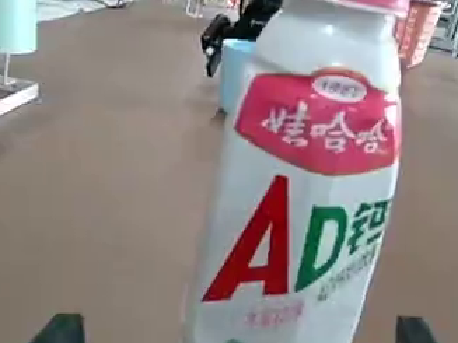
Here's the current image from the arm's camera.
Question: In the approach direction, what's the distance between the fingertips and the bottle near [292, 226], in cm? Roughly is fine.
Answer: Roughly 1 cm ahead of the tips.

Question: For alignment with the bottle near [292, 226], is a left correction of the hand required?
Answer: nope

